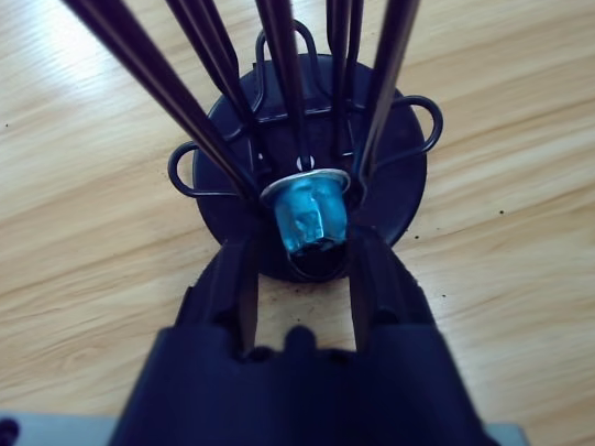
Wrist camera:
Does the blue coffee capsule at (308, 220) appear deeper in the image than the spot at pixel (431, 217)? (yes/no)
Answer: no
Say which is nearer to the lens: the spot at pixel (34, 287) or the spot at pixel (508, 352).
Answer: spot at pixel (508, 352)
At what distance from the camera does the spot at pixel (63, 393) appear? (Unit: cm) A rough figure will do.
Answer: 16
How distant is the blue coffee capsule at (308, 220) from the spot at pixel (63, 393)? (Unit: cm) A rough figure will do.
Answer: 15
